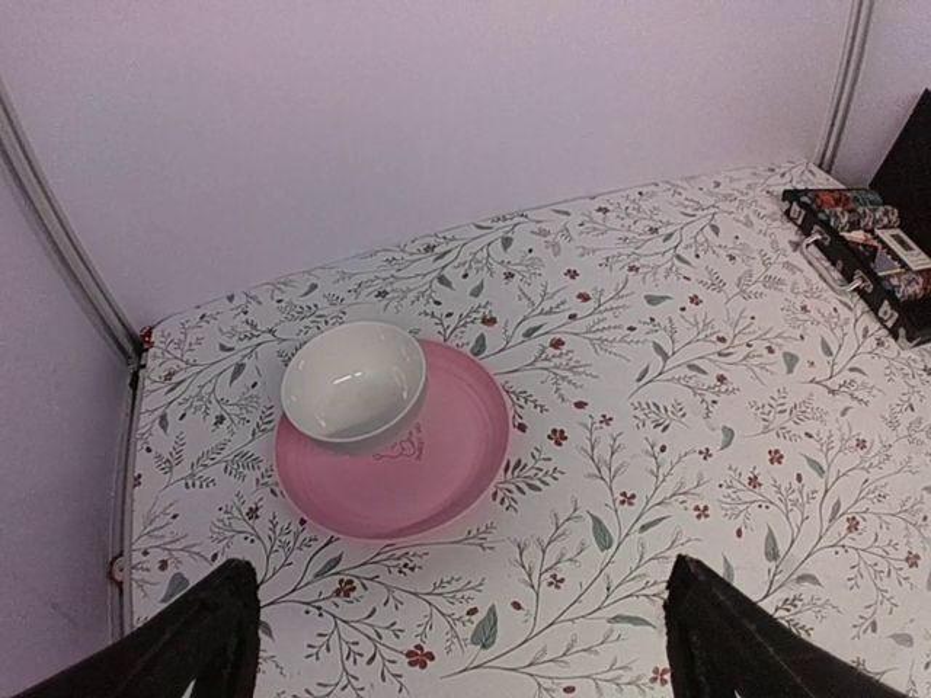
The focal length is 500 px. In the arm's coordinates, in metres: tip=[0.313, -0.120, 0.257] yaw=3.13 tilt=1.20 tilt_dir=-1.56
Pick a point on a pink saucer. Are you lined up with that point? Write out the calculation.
Pink saucer: pixel (396, 493)
Going straight down, the gripper lands at: (483, 681)
Gap right in the image ≈ -0.067 m
Gap up in the image ≈ 0.144 m
Image right, in the arm's axes = (cos(yaw), sin(yaw)) = (cos(3.13), sin(3.13)) = (-1.000, 0.012)
Image up, in the arm's axes = (-sin(yaw), cos(yaw)) = (-0.012, -1.000)
Move = gap right × image right + gap up × image up = -0.067 × (-1.000, 0.012) + 0.144 × (-0.012, -1.000) = (0.065, -0.145) m
Target = tip + move = (0.313, -0.120) + (0.065, -0.145) = (0.378, -0.265) m
Distance to move = √(0.065² + (-0.145)²) = 0.159 m
Lined up (within 0.02 m)? 0.159 ≥ 0.02, so no
